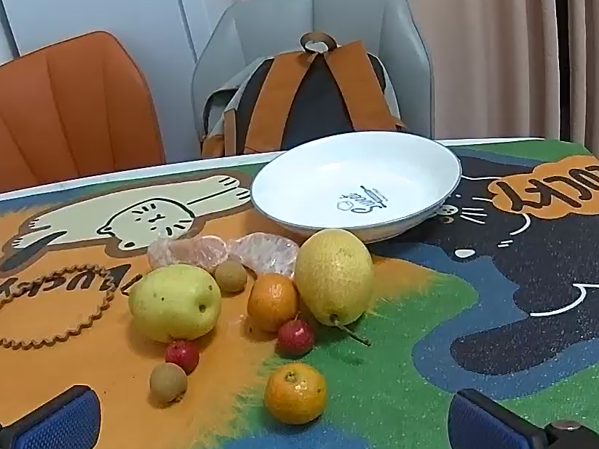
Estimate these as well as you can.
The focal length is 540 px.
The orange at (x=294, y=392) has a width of 0.038m.
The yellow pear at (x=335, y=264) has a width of 0.056m.
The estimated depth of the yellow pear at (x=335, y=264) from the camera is 0.381m.
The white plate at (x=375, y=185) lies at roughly 0.557m from the camera.
